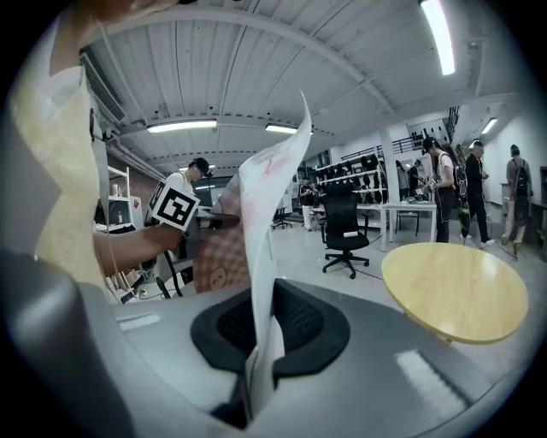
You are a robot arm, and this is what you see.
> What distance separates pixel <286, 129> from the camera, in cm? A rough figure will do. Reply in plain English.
In camera coordinates, pixel <286, 129> has a depth of 215cm.
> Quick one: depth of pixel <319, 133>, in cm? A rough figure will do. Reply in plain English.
Pixel <319, 133> appears at a camera distance of 279cm.
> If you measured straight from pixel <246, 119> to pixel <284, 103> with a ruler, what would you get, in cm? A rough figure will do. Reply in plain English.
distance from pixel <246, 119> to pixel <284, 103> is roughly 73cm
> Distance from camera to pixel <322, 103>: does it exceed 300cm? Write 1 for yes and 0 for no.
0
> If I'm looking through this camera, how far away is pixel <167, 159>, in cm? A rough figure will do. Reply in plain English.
Pixel <167, 159> lies at roughly 287cm from the camera.
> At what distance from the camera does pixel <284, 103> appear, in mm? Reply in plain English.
The range from the camera to pixel <284, 103> is 1752mm.
